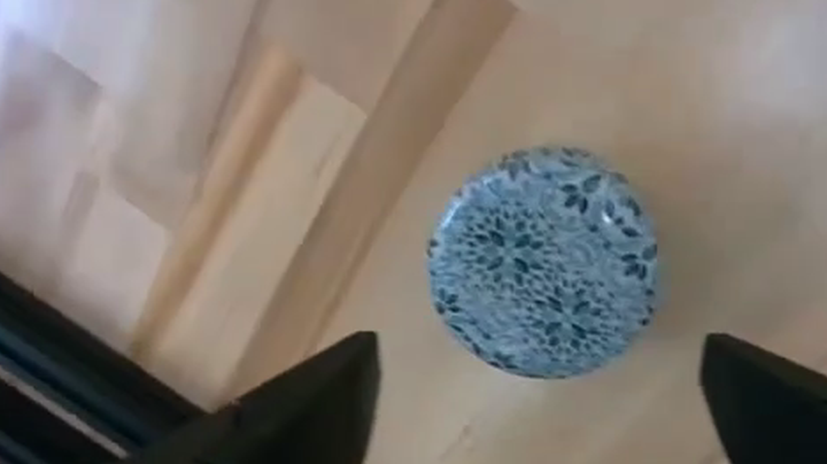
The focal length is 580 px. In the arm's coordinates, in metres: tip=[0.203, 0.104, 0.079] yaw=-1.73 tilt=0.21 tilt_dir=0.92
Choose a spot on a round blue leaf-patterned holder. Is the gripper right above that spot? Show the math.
Round blue leaf-patterned holder: at (544, 239)
Where the gripper would land: (561, 290)
Gap right in the picture: about -0.004 m
Gap up in the picture: about 0.014 m
Picture right, in the arm's axes = (cos(yaw), sin(yaw)) = (cos(-1.73), sin(-1.73)) = (-0.159, -0.987)
Picture up, in the arm's axes = (-sin(yaw), cos(yaw)) = (0.987, -0.159)
Move = gap right * picture right + gap up * picture up = -0.004 * (-0.159, -0.987) + 0.014 * (0.987, -0.159) = (0.014, 0.002) m
Target = tip + move = (0.203, 0.104) + (0.014, 0.002) = (0.217, 0.106) m
Distance to move = sqrt(0.014^2 + 0.002^2) = 0.014 m
Lined up (within 0.02 m)? 0.014 < 0.02, so yes
